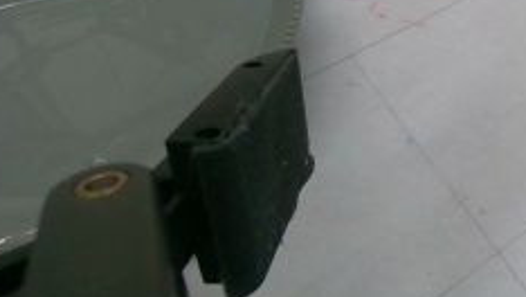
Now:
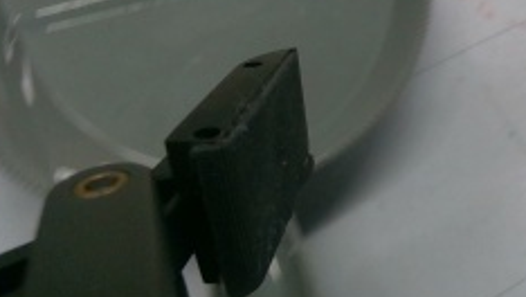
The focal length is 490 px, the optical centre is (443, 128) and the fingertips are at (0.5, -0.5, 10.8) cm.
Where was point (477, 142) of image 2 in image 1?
[371, 152]
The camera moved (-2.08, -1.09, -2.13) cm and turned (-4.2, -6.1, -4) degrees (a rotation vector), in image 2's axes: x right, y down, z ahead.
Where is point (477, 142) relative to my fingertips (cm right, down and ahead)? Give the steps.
In image 1: (371, 152)
Lens distortion: small
Without the rotation = (371, 152) rotated by (4.2, 6.1, 4) degrees = (423, 113)
Shift in x = 423 - 477 = -54 px
Pixels from centre = 423 - 443 = -20 px
Depth = (focal length * move right - pixels from centre * move ahead) / shift = (490 * (-2.08) - (-20) * (-2.13)) / (-54) = (-1019.2 - 42.6) / (-54) = -1061.8 / (-54) = 19.7 cm
Right of the camera = (x - centre x) * depth / focal length = (477 - 443) * 19.7 / 490 = 1.4 cm
Down from the camera = (y - centre y) * depth / focal length = (142 - 128) * 19.7 / 490 = 0.6 cm
From the fingertips = (right, down, depth) - fingertips = (1.4, 0.6, 19.7) - (0.5, -0.5, 10.8) = (0.9, 1.1, 8.9) cm
Between the fingers? no
